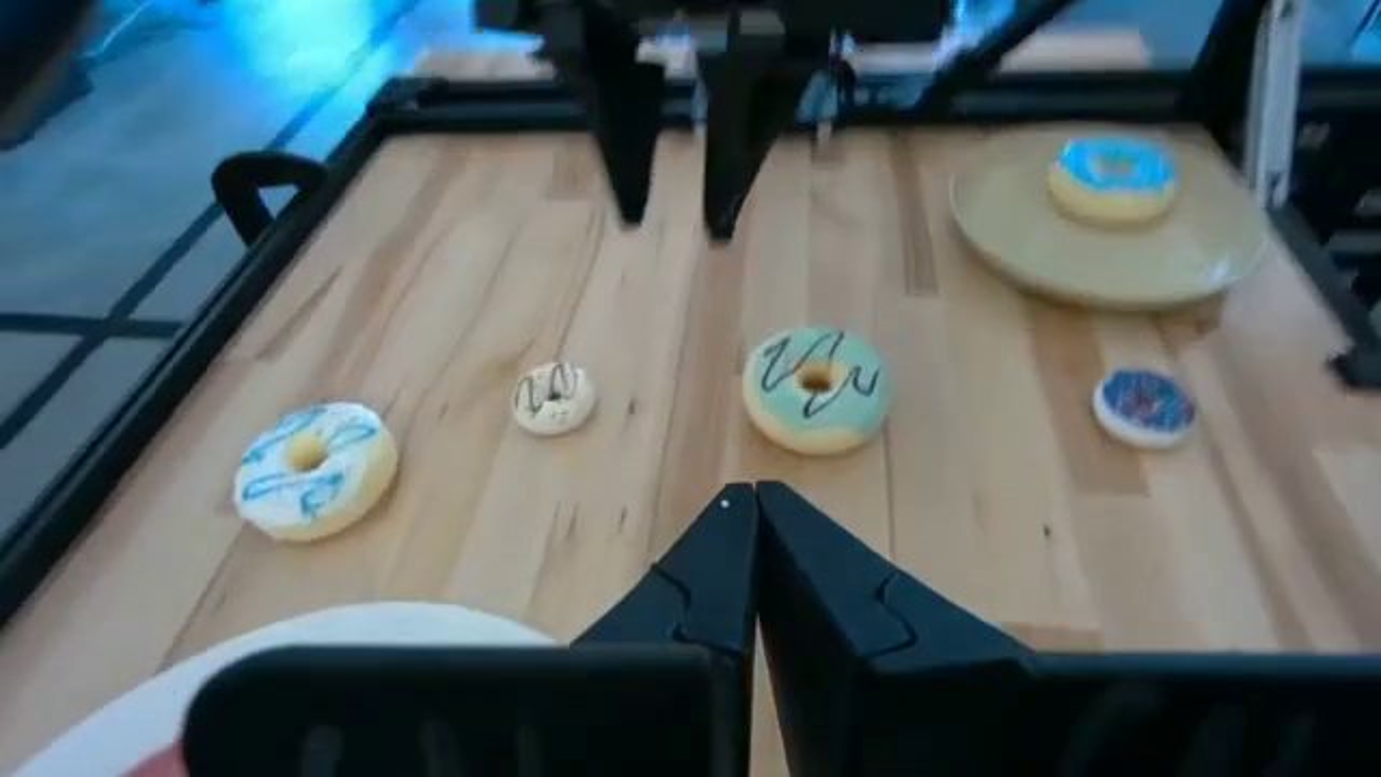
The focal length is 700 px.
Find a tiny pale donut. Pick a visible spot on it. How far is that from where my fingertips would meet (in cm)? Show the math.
Where the fingertips would meet: pixel (760, 518), depth: about 11.0 cm
Tiny pale donut: pixel (553, 398), depth: about 41.1 cm
Ahead = object depth - fingertip depth = 41.1 - 11.0 = 30.1 cm
Right of the fingertips: about -9.3 cm
Down from the fingertips: about -1.8 cm
Total distance = sqrt(ahead^2 + right^2 + down^2) = sqrt(30.1^2 + (-9.3)^2 + (-1.8)^2) = 31.6 cm
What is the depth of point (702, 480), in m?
0.382
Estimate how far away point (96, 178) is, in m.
2.703
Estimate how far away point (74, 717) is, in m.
0.318
